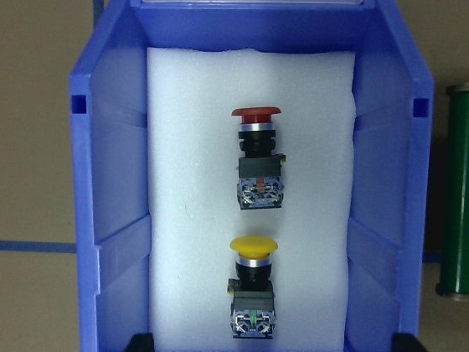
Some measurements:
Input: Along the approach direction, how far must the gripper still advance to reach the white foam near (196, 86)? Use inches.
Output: Approx. 6.8 in.
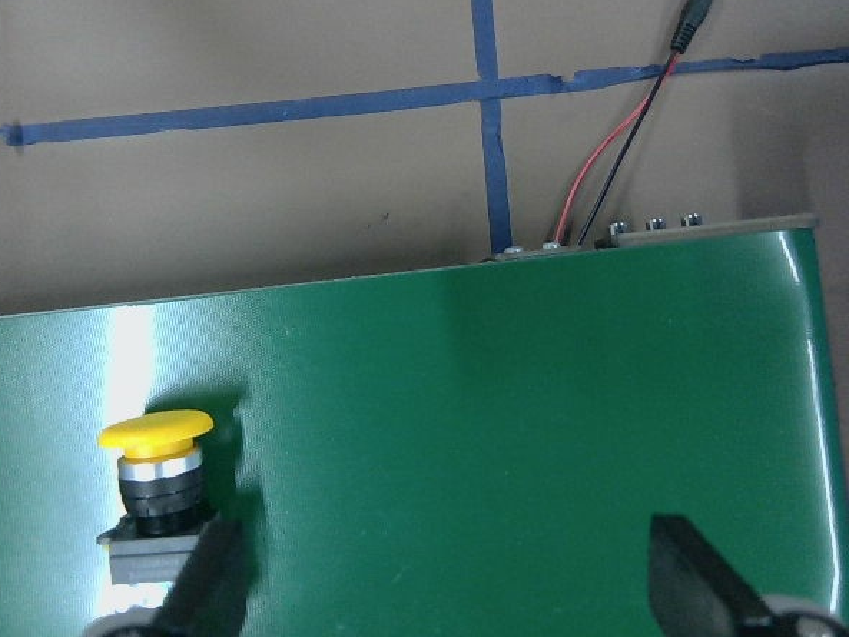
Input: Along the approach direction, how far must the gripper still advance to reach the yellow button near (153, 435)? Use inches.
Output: Approx. 3.2 in.
